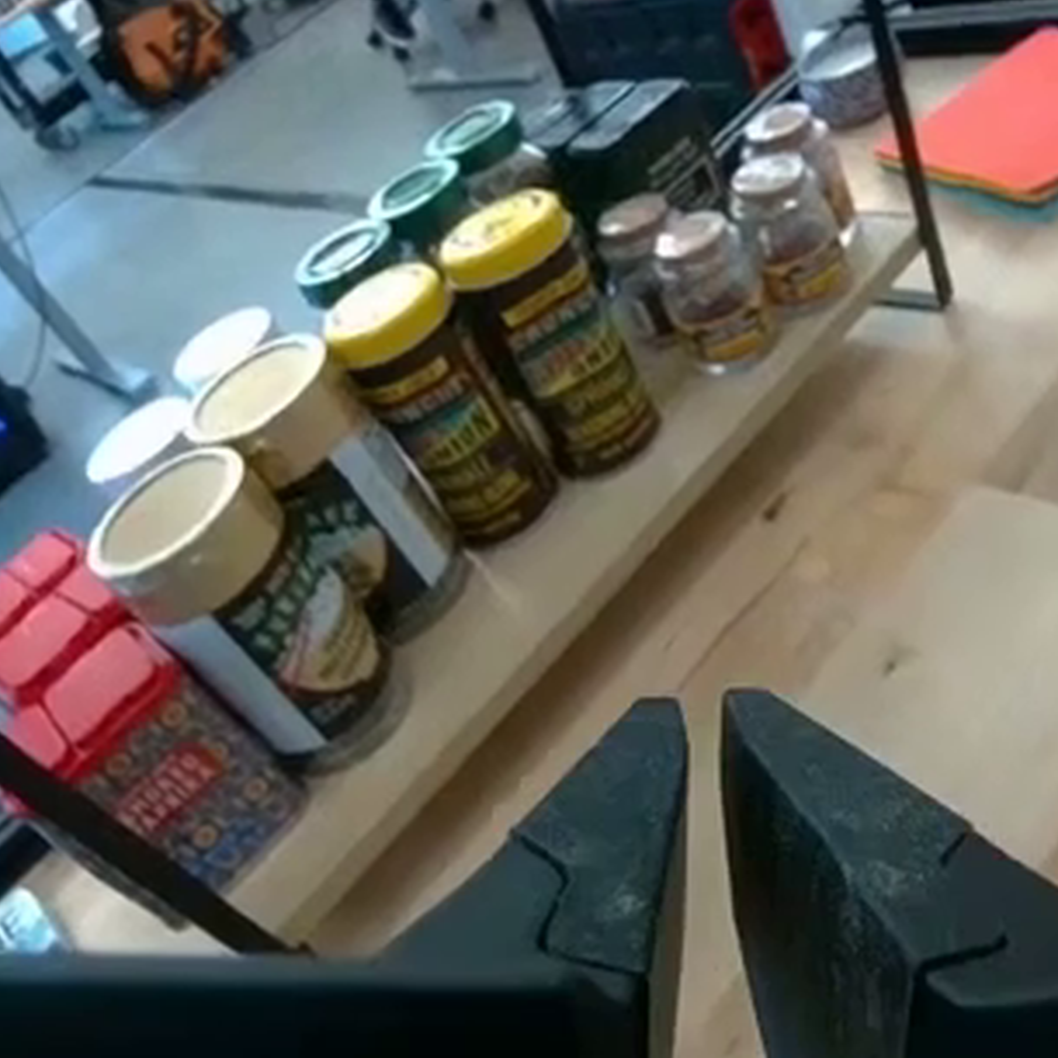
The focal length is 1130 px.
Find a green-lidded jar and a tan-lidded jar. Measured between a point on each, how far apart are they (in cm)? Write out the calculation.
Green-lidded jar: at (355, 251), depth ≈ 45.9 cm
Tan-lidded jar: at (202, 560), depth ≈ 34.6 cm
Offset in the image plane ≈ 12.8 cm
Depth offset = 45.9 − 34.6 = 11.3 cm
Total distance = √(offset in the image plane² + depth offset²) = √(12.8² + 11.3²) = 17.1 cm
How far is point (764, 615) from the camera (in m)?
0.44
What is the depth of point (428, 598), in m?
0.44
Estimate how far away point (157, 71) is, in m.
4.77
